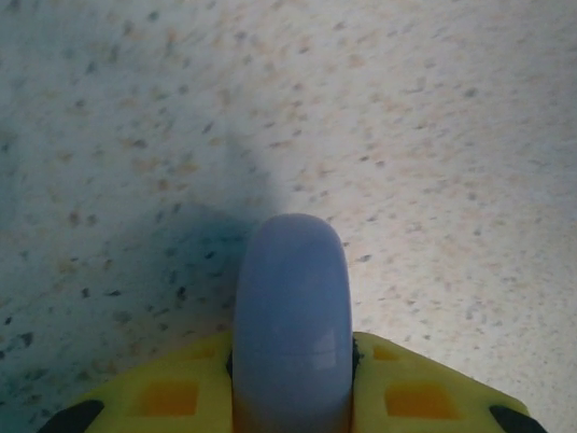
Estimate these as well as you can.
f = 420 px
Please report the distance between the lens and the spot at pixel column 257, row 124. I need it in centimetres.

~10.6 cm.

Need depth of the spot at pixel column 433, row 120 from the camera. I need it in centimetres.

~15.8 cm.

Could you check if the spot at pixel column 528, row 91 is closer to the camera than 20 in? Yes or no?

Yes.

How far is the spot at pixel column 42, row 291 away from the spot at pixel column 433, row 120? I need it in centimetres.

~13.8 cm.

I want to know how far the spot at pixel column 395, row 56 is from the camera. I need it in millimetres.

~140 mm.

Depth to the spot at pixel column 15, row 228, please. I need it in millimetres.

~73 mm.

